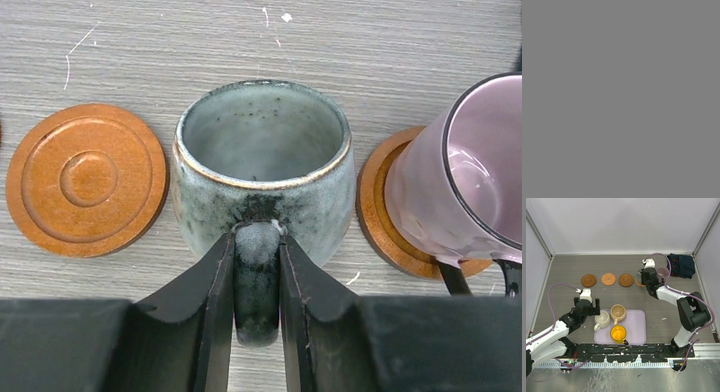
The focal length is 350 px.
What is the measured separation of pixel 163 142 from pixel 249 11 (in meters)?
0.130

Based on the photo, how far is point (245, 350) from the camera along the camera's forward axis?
0.753 ft

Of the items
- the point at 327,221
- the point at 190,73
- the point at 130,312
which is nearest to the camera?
the point at 130,312

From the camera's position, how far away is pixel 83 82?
0.886 ft

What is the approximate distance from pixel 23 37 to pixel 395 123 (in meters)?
0.298

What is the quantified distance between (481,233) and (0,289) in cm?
28.8

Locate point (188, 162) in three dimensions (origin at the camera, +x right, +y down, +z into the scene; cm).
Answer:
(-2.8, -1.3, 13.8)

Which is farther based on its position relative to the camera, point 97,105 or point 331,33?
point 331,33

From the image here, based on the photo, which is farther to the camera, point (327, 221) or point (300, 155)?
point (300, 155)

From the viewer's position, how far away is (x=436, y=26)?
0.287m

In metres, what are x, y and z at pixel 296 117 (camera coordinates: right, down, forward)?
(0.017, -0.037, 0.168)

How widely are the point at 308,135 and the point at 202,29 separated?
168 millimetres

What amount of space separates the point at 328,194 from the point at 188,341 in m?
0.092

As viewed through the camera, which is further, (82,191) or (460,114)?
(82,191)

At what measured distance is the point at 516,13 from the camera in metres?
0.291

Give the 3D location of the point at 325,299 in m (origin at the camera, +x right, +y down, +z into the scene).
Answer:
(0.014, 0.023, 0.078)

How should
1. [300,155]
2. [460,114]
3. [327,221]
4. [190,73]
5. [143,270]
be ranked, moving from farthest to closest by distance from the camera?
[190,73] > [143,270] > [460,114] > [300,155] > [327,221]

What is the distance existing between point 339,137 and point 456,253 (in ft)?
0.353

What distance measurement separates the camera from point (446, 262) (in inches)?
8.56

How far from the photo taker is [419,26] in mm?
287

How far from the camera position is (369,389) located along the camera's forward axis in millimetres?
41

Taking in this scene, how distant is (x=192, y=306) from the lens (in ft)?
0.243

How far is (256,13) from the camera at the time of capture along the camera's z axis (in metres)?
0.286
